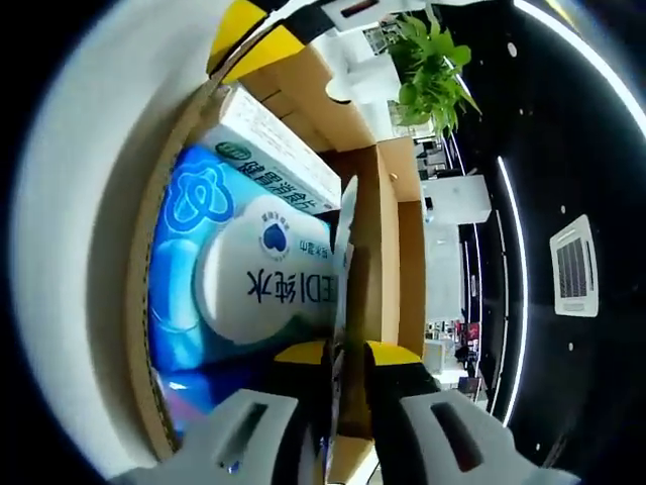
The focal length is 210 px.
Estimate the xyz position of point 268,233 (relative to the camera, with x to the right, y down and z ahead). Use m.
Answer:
(-0.036, -0.007, 0.106)

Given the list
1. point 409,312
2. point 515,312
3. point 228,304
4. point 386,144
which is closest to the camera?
point 228,304

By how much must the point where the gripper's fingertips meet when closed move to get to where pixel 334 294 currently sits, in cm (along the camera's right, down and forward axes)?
(-1.4, -2.0, 2.8)

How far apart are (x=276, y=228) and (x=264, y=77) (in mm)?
116

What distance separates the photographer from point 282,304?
0.109m

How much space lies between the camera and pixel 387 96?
47.4 cm

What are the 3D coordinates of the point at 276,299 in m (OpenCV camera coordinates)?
(-0.032, 0.028, 0.106)

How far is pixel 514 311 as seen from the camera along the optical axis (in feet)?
9.259

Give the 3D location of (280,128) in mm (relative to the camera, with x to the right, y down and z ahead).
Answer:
(-33, -68, 106)

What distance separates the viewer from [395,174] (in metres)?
0.258

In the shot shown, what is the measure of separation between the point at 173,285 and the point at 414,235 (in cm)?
31.1

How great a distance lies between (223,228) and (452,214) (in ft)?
16.311

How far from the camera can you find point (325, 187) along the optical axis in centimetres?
15.3

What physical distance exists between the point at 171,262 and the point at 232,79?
0.343 ft

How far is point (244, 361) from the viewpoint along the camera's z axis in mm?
83

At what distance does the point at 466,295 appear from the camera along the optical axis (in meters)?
4.257

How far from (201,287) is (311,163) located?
0.342 feet

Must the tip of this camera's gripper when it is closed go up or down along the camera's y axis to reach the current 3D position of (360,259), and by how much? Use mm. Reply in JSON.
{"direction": "up", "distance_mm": 45}

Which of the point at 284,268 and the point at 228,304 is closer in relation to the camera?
the point at 228,304

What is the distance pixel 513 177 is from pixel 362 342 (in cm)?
415.7

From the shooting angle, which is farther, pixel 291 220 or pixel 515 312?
pixel 515 312

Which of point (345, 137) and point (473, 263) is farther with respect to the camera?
point (473, 263)

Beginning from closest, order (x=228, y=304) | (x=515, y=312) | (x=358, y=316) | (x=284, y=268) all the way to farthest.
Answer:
(x=228, y=304) < (x=284, y=268) < (x=358, y=316) < (x=515, y=312)

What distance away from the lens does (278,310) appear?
0.350 feet

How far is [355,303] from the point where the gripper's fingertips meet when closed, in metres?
0.042

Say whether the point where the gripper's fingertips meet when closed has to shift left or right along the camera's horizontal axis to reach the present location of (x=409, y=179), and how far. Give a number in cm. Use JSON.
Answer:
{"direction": "right", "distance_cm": 8.6}

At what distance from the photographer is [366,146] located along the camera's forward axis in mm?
198
